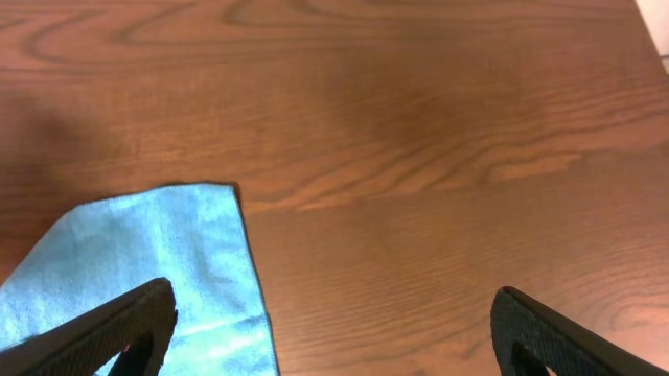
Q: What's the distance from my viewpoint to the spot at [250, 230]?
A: 36.5 cm.
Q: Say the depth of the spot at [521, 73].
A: 42.7 cm.
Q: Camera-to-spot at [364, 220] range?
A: 37.4 cm.
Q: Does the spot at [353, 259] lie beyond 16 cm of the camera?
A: Yes.
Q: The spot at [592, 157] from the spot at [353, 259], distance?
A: 31.5 cm.
